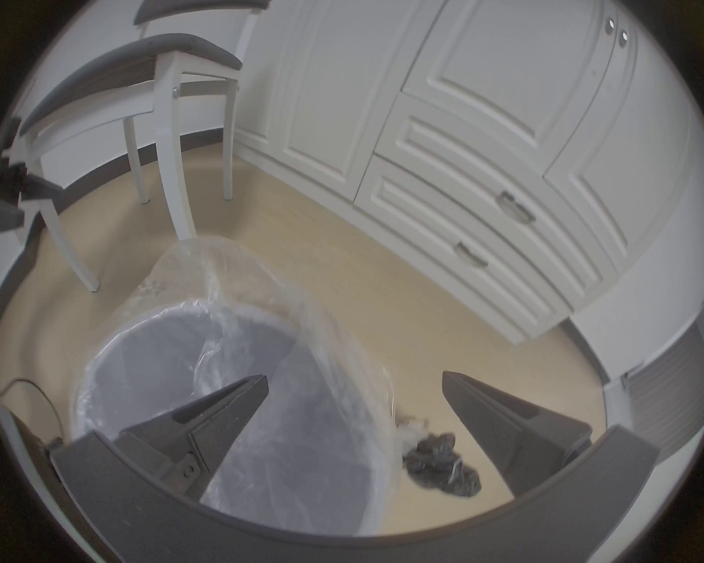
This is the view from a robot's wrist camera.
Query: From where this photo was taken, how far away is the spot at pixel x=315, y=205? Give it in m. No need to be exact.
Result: 0.68 meters
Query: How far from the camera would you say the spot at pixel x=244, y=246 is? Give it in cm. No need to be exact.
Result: 46 centimeters
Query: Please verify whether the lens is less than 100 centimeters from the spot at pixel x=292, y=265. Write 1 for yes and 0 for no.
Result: 1
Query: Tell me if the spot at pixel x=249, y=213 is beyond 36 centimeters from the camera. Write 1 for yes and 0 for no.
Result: 1
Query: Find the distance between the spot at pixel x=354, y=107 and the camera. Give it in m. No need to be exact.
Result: 0.42 meters
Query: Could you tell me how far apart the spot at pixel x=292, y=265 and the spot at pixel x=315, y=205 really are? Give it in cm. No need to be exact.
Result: 32 centimeters
